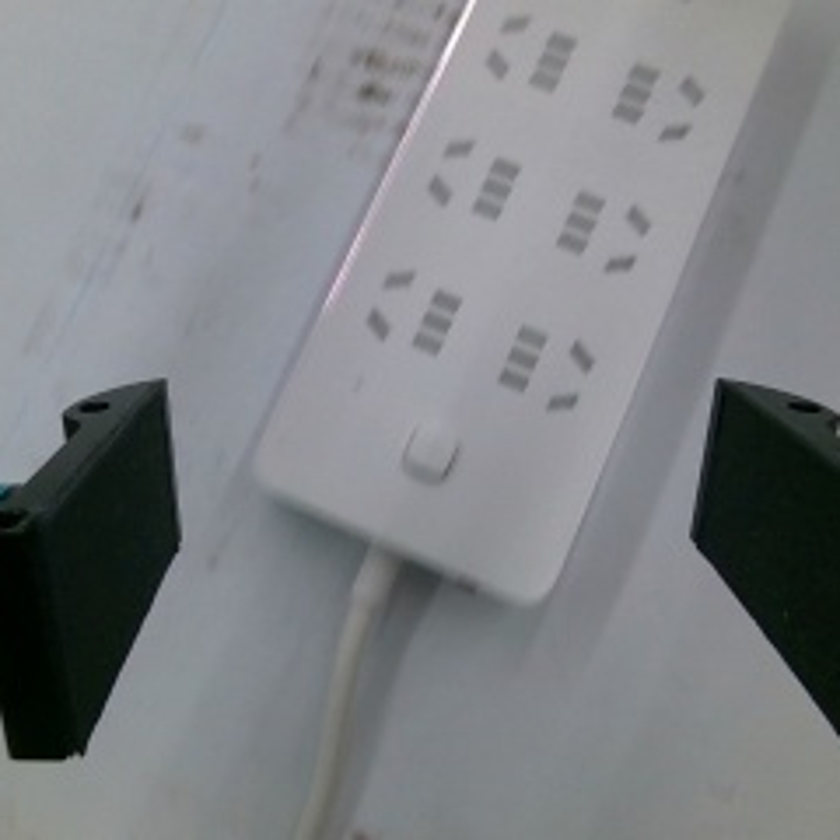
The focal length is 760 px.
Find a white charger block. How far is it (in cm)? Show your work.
Position in the image: (449, 411)
Endpoints: (379, 190), (664, 308)
Size in the image = sqrt((664 - 379)**2 + (308 - 190)**2) = 308 px
Real size ~ 8.5 cm
Distance from the camera = focal length * real size / size in the image = 760 * 8.5 / 308 = 21.0 cm
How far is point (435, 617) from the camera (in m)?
0.224
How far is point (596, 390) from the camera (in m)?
0.203
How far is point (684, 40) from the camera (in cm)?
21.7
